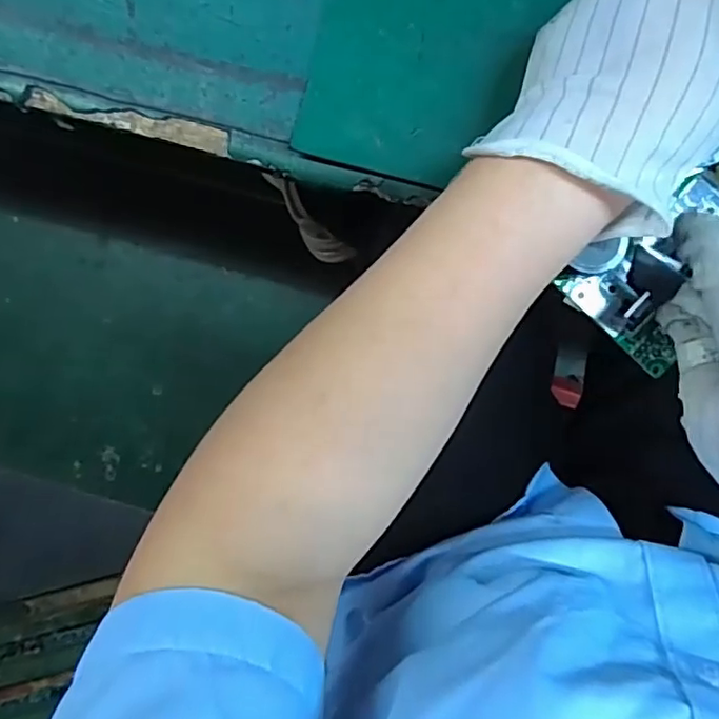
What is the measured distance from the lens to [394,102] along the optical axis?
293mm

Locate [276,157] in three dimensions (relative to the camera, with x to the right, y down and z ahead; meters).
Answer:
(-0.043, -0.107, 0.306)

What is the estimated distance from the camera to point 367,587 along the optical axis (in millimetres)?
385

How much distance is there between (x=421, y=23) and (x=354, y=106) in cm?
5.5

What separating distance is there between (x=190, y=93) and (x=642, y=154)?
22.4 centimetres

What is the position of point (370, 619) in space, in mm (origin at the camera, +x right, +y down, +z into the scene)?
(6, 141, 375)

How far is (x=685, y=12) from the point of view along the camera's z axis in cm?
19.3

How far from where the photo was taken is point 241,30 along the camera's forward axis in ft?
0.98

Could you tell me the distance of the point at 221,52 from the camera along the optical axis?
30.1 centimetres

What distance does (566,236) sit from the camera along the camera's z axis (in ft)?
0.71

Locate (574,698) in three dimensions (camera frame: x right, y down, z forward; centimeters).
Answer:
(7.3, 11.1, 22.8)

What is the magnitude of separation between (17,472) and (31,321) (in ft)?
0.89

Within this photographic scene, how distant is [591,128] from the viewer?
0.665 feet

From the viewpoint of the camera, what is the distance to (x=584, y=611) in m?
0.28

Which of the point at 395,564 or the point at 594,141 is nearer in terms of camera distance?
the point at 594,141

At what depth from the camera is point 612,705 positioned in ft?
0.75

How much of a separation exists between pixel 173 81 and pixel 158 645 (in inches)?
10.01

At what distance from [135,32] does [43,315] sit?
95.5cm

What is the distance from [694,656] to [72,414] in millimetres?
1105
